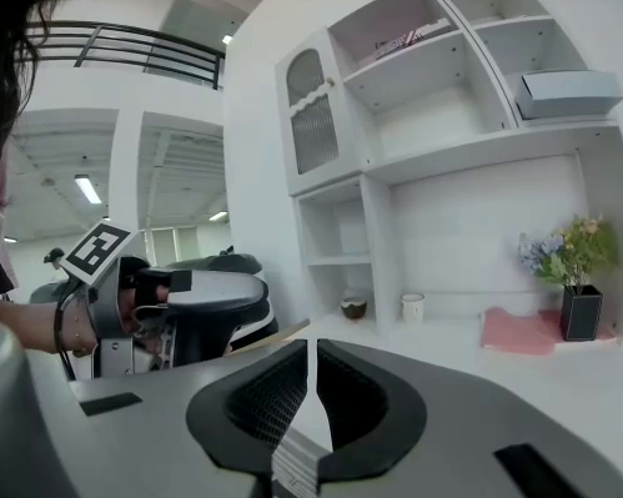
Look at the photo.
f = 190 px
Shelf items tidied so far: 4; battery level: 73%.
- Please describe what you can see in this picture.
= Your gripper is in front of a white desk with shelves above it, holding a few small items and some flowers, while a person's arm with another gripper device is on the left.
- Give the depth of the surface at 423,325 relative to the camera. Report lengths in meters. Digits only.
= 0.551
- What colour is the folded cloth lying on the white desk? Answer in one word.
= Pink
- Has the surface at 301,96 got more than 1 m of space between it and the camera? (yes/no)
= no
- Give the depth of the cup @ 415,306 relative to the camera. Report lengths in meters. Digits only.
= 0.559
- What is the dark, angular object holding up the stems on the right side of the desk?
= It is a dark vase with flowers in it.
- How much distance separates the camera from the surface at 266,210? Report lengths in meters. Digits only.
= 1.242
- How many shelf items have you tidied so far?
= I have tidied 4 shelf items so far.
